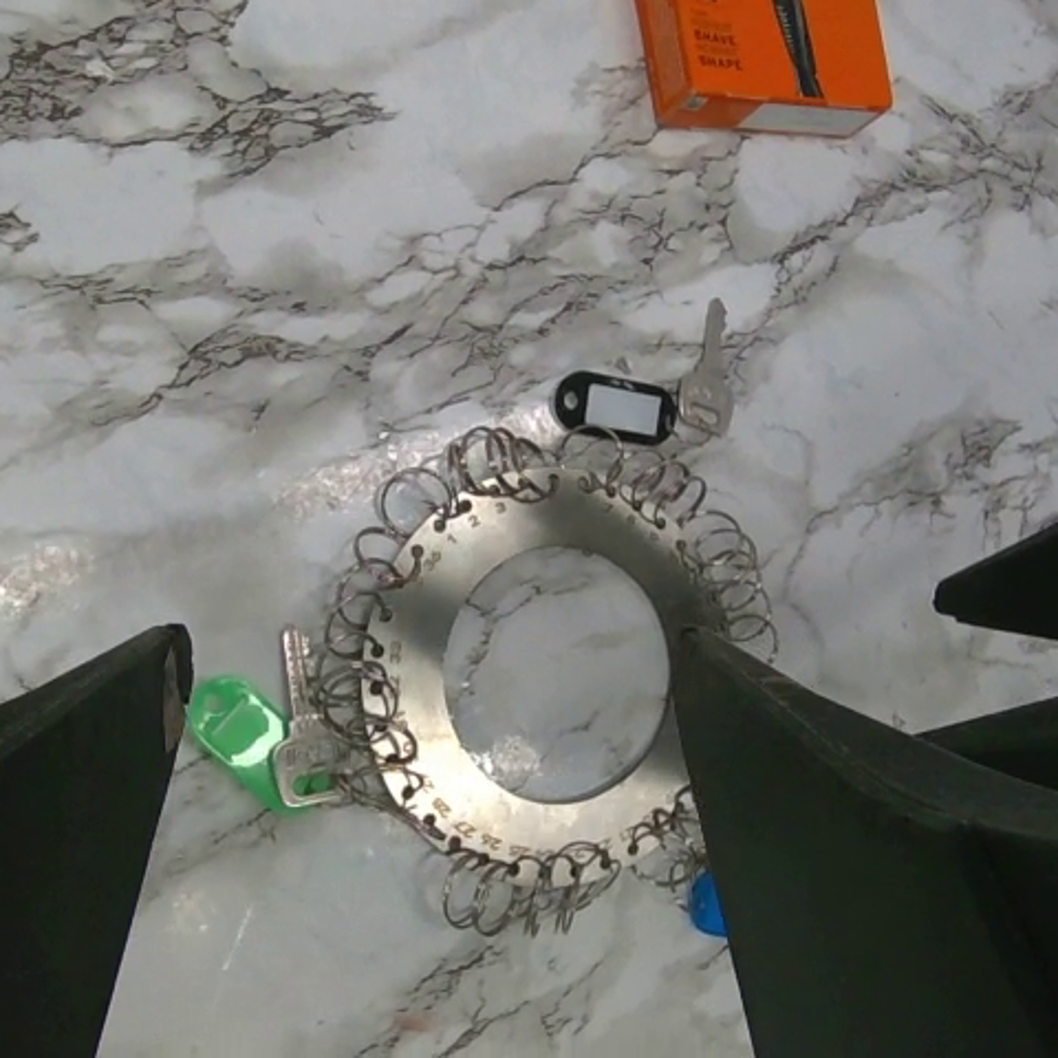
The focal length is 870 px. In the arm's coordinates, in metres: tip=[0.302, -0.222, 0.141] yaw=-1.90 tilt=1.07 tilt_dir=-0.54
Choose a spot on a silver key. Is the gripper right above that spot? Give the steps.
Silver key: pixel (706, 395)
Going straight down, the gripper lands at: (297, 658)
Offset right in the image ≈ 0.151 m
Offset up in the image ≈ 0.100 m
Image right, in the arm's axes = (cos(yaw), sin(yaw)) = (cos(-1.90), sin(-1.90)) = (-0.323, -0.946)
Image up, in the arm's axes = (-sin(yaw), cos(yaw)) = (0.946, -0.323)
Move = offset right · image right + offset up · image up = 0.151 · (-0.323, -0.946) + 0.100 · (0.946, -0.323) = (0.046, -0.175) m
Goal = tip + move = (0.302, -0.222) + (0.046, -0.175) = (0.348, -0.397) m
Length of the move = √(0.046² + (-0.175)²) = 0.181 m
Lined up (within 0.02 m)? 0.181 ≥ 0.02, so no
